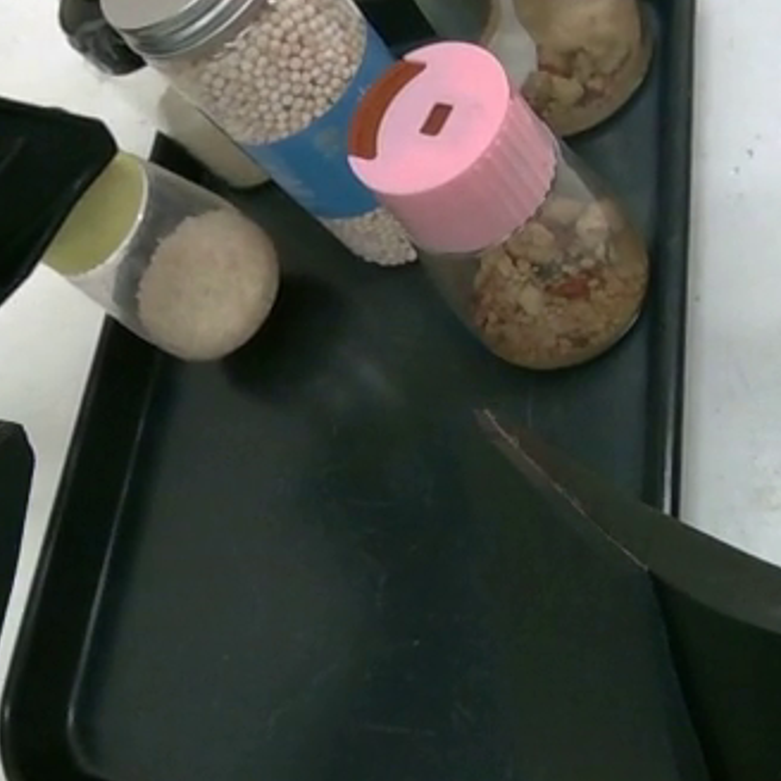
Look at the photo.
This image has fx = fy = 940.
What gripper opening do I need for the pink-capped bottle at pixel (522, 236)? Tell me briefly. -> The pink-capped bottle at pixel (522, 236) measures 2.0 inches across.
Can you tell how far the black tray at pixel (248, 694) is from the camera? Tell me briefly. -> The camera sees the black tray at pixel (248, 694) at a depth of 12.7 inches.
